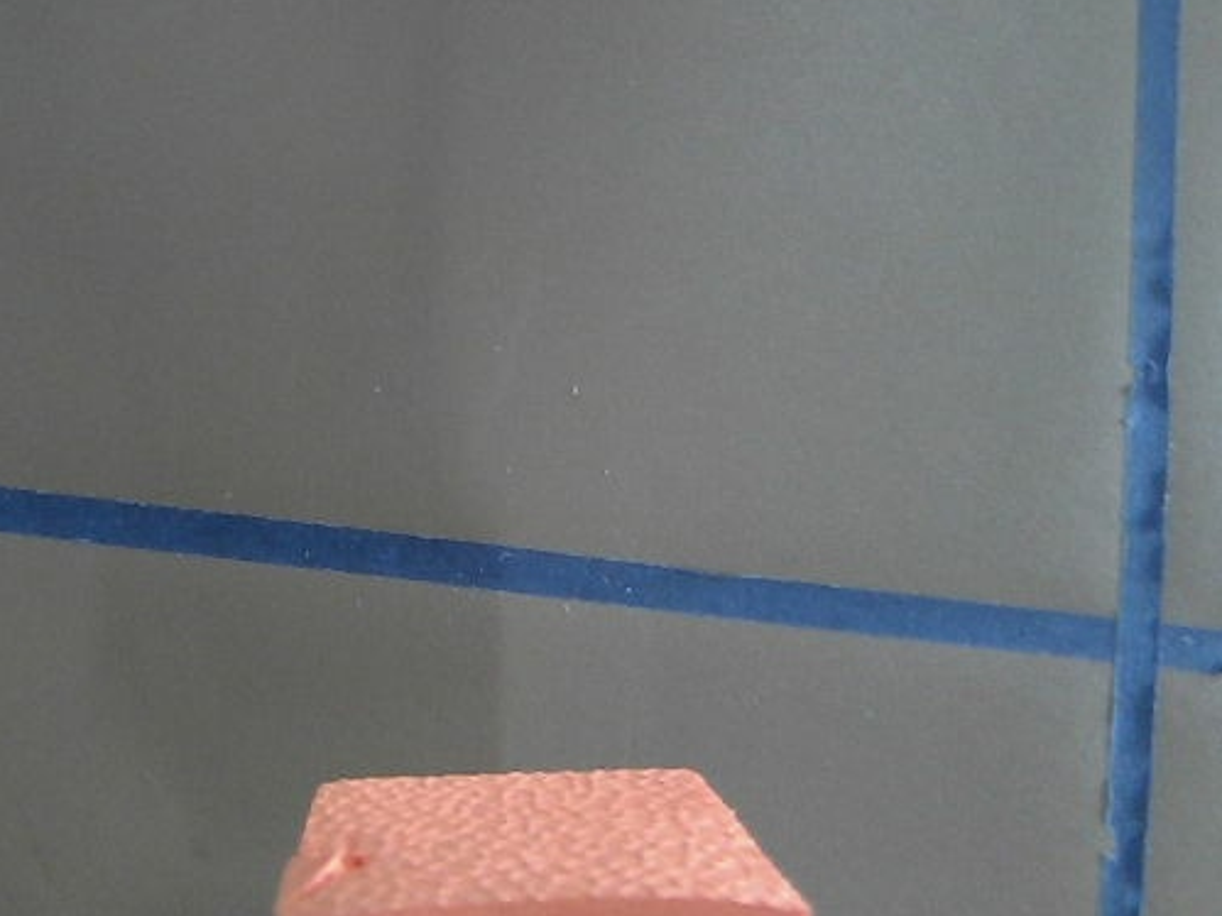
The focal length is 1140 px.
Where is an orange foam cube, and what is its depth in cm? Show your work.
Position in the image: (535, 882)
Opposite edges: (285, 874), (779, 874)
Apparent span = 779 - 285 = 494 px
Physical span: about 5.6 cm
Depth = focal length * physical span / apparent span = 1140 * 5.6 / 494 = 12.9 cm
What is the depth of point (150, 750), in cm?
23.9
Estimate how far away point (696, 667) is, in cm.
24.3
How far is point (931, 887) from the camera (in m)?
0.240
